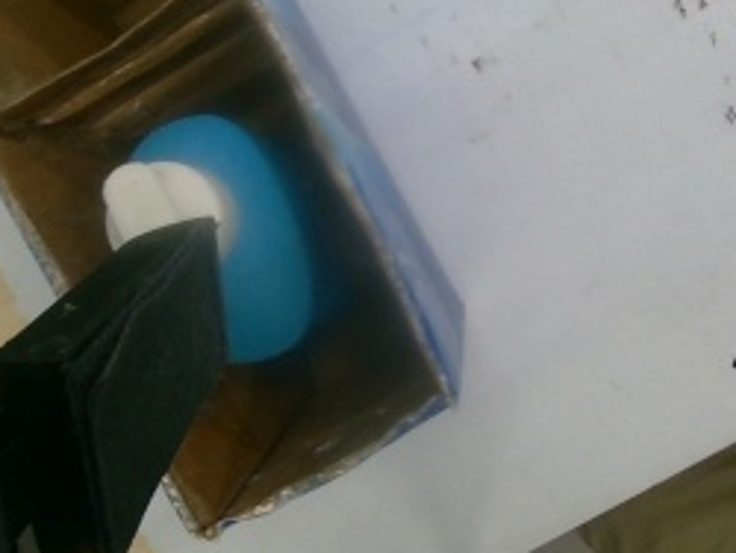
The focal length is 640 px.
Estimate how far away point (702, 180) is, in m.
0.357
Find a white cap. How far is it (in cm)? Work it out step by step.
Position in the image: (160, 195)
Edges: (106, 203), (232, 210)
Size in the image = sqrt((232 - 106)^2 + (210 - 203)^2) = 126 px
Actual size ≈ 3.2 cm
Depth = focal length * actual size / size in the image = 640 * 3.2 / 126 = 16.3 cm
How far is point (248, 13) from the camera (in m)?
0.242
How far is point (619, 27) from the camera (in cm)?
35.8
